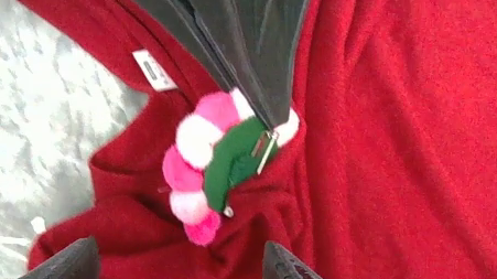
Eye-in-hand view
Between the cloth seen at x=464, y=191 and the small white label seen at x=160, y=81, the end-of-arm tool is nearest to the small white label.
